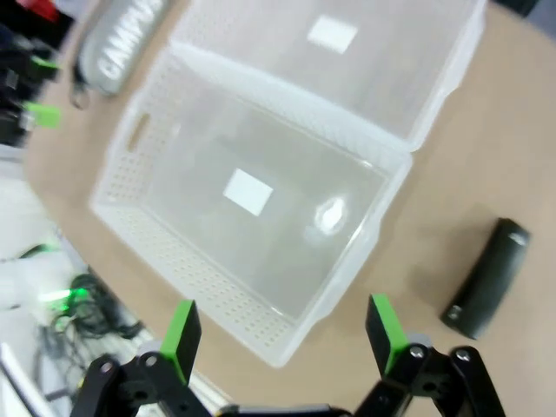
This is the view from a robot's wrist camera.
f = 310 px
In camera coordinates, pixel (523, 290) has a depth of 24.5 cm.
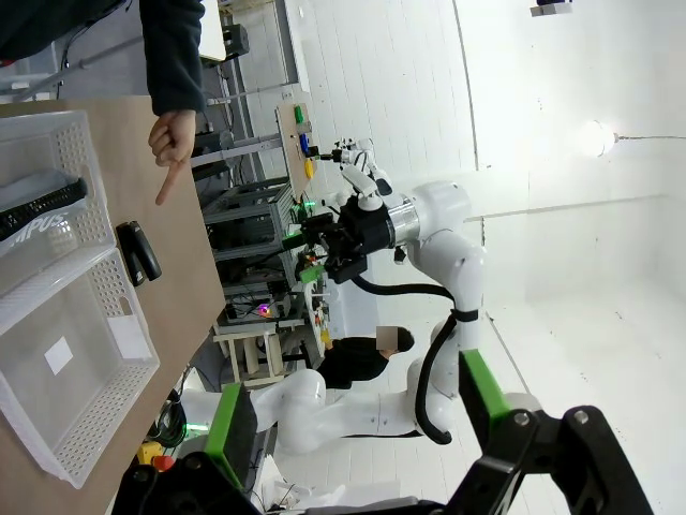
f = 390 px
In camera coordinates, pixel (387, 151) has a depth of 435.5 cm.
